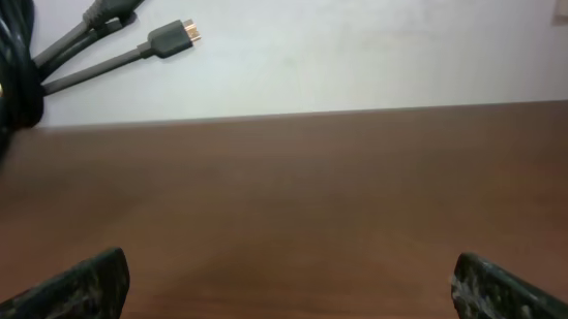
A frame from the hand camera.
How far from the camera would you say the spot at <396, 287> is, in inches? approximately 11.3in
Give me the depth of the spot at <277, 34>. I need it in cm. approximately 56.6cm
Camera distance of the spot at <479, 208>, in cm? approximately 35.7cm
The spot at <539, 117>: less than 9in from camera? no
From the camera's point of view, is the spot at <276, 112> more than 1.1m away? no
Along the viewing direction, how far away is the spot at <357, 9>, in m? approximately 0.529m
